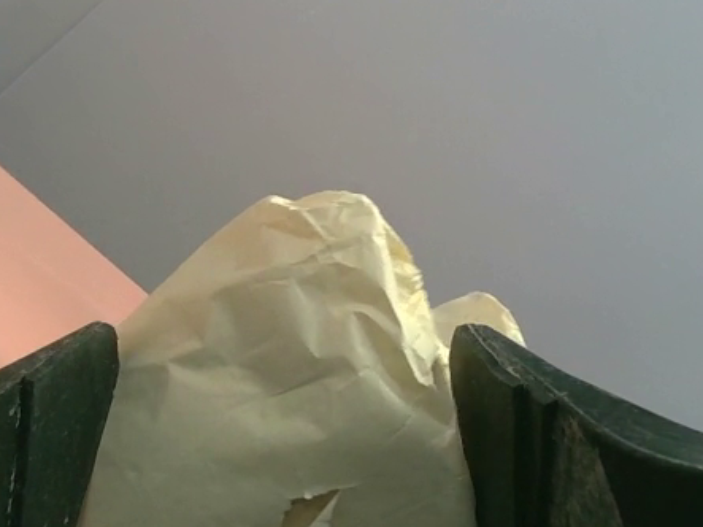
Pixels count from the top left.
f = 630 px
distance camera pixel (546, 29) Approx. 18.4 inches
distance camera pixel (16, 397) Approx. 3.7 inches
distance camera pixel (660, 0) Approx. 18.7 inches
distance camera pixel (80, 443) Approx. 4.7 inches
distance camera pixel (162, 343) Approx. 5.2 inches
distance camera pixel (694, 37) Approx. 19.3 inches
